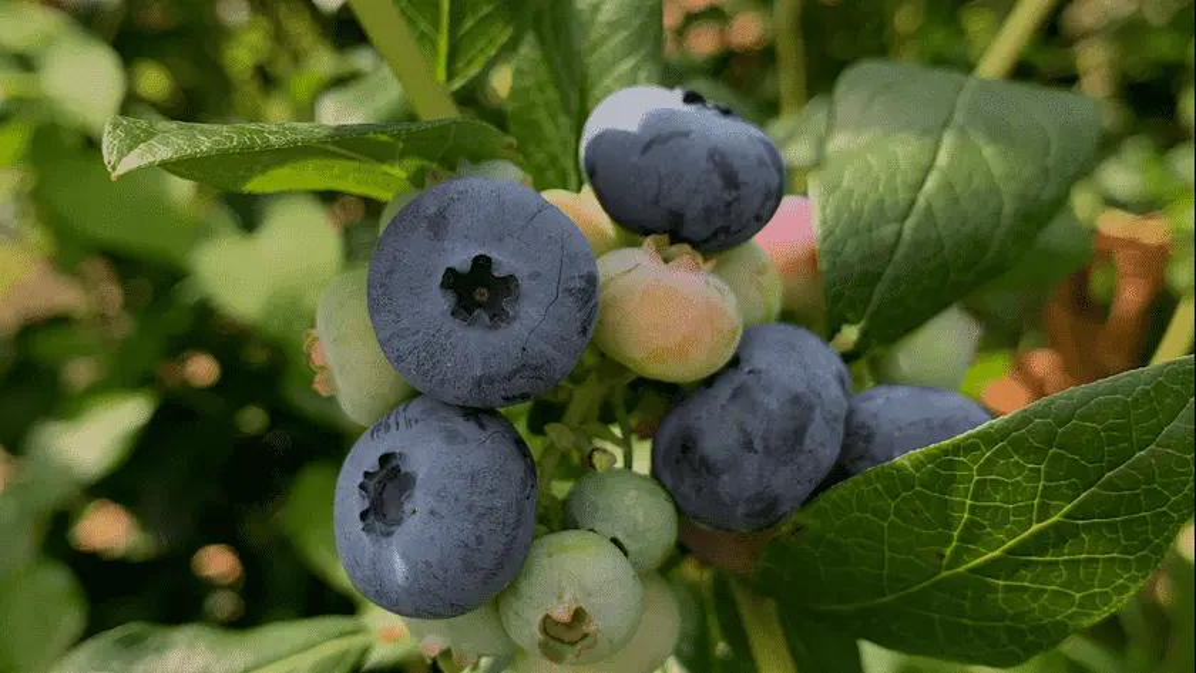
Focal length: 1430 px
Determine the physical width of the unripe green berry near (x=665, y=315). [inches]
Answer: 0.5 inches
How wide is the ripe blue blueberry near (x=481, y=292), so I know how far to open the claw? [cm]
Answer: 1.6 centimeters
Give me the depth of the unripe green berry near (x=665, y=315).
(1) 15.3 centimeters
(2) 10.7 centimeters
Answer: 2
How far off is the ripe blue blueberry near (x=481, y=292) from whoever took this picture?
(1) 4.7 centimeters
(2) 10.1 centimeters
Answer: 2
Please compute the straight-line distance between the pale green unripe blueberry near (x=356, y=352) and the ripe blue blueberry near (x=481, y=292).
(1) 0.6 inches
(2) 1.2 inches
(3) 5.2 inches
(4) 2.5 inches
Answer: 1
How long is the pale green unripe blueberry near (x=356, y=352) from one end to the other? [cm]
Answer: 1.1 centimeters
